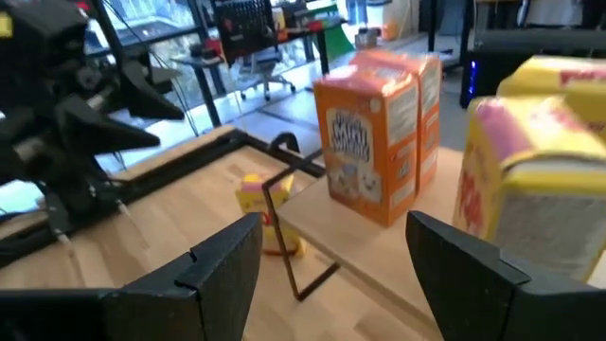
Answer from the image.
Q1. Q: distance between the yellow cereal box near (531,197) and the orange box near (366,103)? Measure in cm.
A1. Approximately 12.7 cm.

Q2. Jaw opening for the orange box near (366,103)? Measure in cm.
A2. Approximately 7.8 cm.

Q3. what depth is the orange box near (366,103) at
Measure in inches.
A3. Approximately 8.5 in.

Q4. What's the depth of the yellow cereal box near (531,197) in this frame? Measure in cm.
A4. Approximately 11.0 cm.

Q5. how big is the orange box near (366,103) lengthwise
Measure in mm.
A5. Approximately 126 mm.

